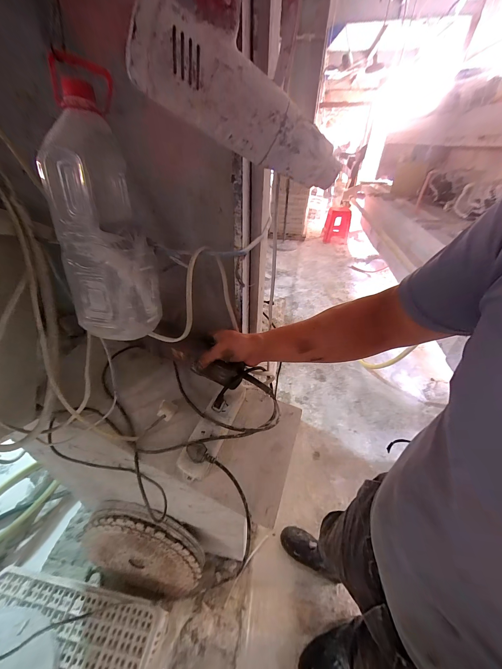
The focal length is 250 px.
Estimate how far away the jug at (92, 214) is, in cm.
31.9
